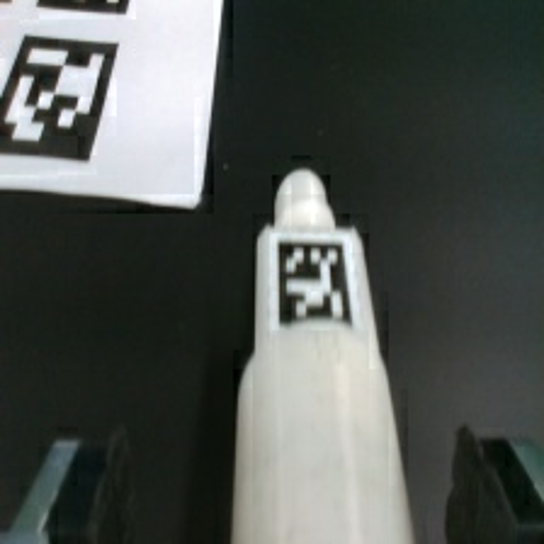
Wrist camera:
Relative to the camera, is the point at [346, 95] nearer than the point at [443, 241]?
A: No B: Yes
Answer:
A: No
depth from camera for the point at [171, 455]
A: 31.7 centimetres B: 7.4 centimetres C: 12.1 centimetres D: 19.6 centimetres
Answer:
C: 12.1 centimetres
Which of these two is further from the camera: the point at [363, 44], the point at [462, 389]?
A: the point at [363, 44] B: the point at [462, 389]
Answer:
A: the point at [363, 44]
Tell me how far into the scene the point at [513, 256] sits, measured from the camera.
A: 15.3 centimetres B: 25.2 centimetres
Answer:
A: 15.3 centimetres
